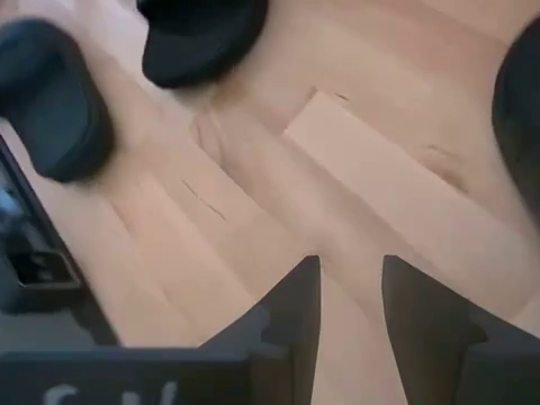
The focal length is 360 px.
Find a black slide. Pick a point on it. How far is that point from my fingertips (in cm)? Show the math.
Where the fingertips would meet: at (355, 266), depth ≈ 10.9 cm
Black slide: at (205, 32), depth ≈ 28.7 cm
Ahead = object depth - fingertip depth = 28.7 - 10.9 = 17.8 cm
Right of the fingertips ≈ -10.2 cm
Down from the fingertips ≈ -15.6 cm
Distance = √(ahead² + right² + down²) = √(17.8² + (-10.2)² + (-15.6)²) = 25.8 cm
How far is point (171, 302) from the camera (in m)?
0.27
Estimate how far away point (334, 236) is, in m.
0.24
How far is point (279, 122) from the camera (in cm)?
27.3
